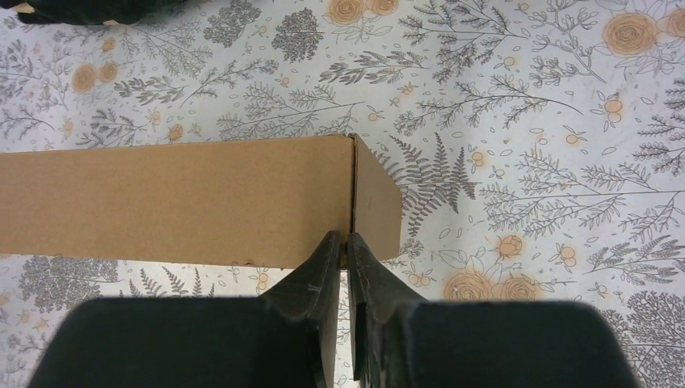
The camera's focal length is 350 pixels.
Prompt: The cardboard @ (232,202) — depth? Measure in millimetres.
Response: 166 mm

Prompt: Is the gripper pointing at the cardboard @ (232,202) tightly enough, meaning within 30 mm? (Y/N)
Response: N

